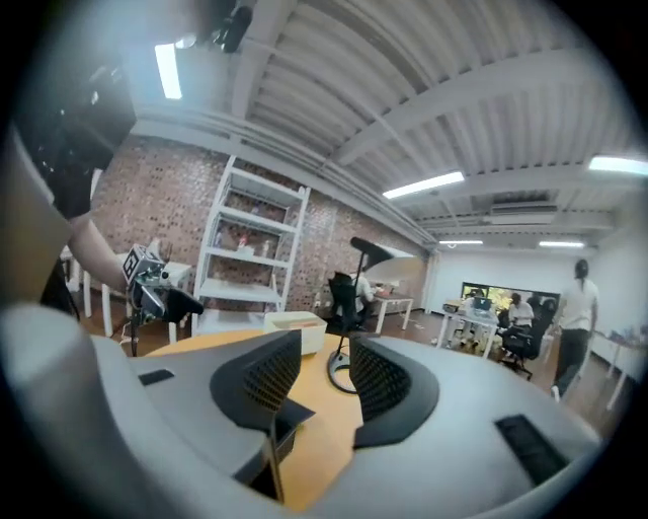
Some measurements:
Which of the two, point (461, 282) or point (353, 228), is further from the camera? Answer: Point (461, 282).
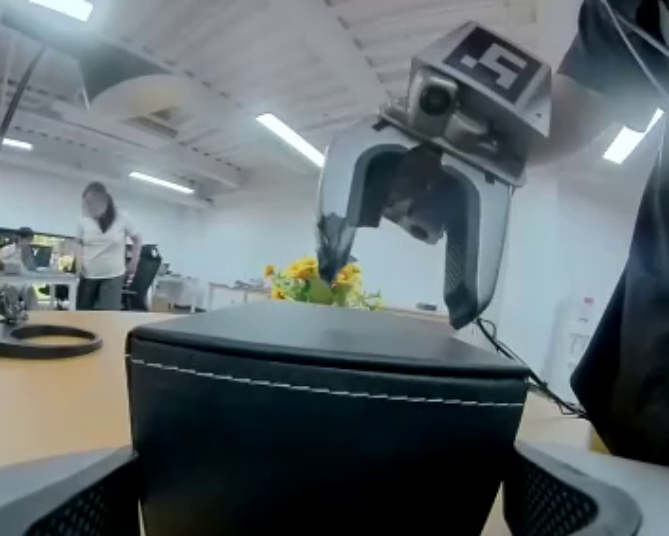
Which of the two, point (379, 394) or point (550, 203), is further from the camera? Answer: Point (550, 203).
